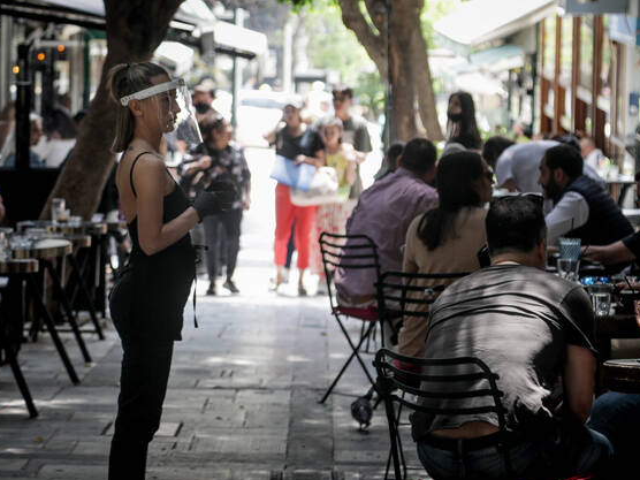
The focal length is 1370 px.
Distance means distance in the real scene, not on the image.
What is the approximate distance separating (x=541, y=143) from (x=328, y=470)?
219 inches

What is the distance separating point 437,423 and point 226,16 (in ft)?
165

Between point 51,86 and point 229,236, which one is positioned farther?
point 51,86

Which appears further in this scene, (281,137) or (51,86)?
(51,86)

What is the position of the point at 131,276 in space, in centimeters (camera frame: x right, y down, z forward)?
(-73, 14, 535)

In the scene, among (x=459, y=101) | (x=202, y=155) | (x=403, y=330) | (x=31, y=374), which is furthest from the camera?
(x=202, y=155)

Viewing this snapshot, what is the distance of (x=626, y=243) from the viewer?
782cm

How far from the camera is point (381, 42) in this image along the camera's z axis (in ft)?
50.0

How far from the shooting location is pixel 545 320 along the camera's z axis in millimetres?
4198

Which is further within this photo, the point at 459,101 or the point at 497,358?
the point at 459,101

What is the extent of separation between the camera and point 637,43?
660 inches

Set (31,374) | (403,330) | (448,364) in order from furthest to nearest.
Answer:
1. (31,374)
2. (403,330)
3. (448,364)

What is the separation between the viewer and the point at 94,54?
39.4 m

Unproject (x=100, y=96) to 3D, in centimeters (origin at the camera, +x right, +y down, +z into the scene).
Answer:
(-177, -116, 1104)

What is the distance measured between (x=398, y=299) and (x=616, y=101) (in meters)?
15.7

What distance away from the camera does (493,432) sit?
13.5ft

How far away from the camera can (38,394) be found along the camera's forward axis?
8743 millimetres

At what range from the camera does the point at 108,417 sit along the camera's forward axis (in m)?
8.07

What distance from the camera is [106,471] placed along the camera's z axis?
6689 mm

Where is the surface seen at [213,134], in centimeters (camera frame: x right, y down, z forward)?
(-109, -109, 1406)

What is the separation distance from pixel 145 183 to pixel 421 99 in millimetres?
10055

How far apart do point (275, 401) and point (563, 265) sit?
262 cm

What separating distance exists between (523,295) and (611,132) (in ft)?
58.3
